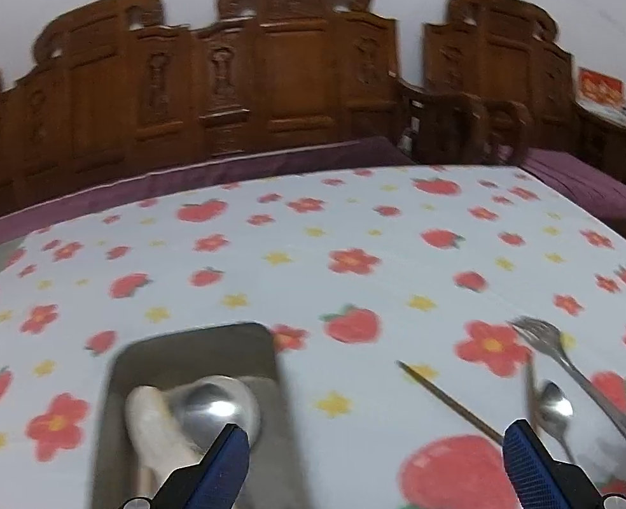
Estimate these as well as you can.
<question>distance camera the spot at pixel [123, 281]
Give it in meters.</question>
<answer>0.437</answer>
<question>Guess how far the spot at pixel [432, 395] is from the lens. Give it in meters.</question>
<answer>0.268</answer>
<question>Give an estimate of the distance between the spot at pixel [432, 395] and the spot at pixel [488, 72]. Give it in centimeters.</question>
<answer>143.7</answer>
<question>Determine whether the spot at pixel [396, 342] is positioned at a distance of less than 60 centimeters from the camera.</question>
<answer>yes</answer>
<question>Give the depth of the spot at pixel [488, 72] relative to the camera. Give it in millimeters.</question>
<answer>1297</answer>
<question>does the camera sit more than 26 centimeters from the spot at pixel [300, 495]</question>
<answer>no</answer>
